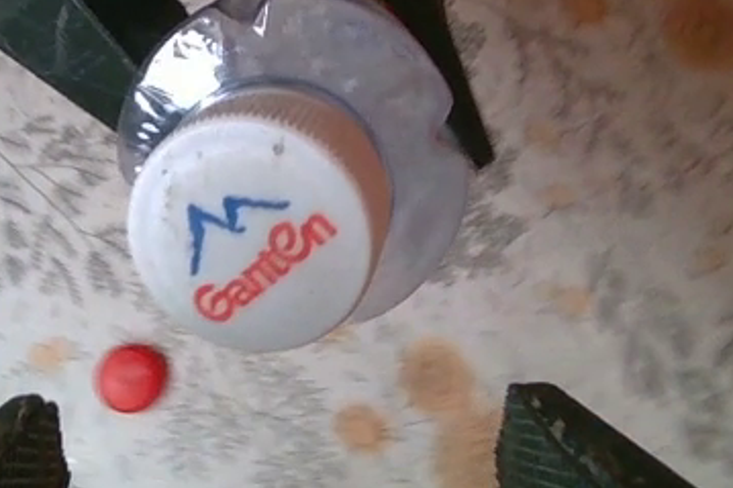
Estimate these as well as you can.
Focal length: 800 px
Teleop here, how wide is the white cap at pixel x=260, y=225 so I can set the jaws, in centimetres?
roughly 3.2 cm

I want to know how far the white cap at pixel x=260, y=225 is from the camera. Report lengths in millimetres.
roughly 94 mm

